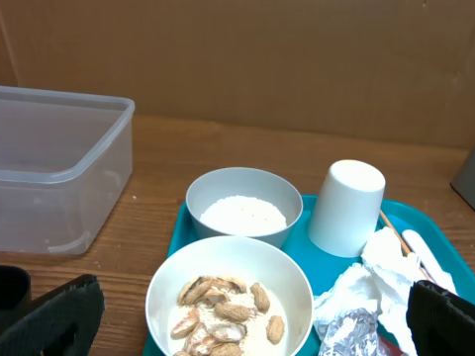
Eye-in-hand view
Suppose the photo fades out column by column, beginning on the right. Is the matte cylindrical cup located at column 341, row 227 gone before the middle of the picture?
Yes.
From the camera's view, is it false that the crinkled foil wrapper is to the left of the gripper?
Yes.
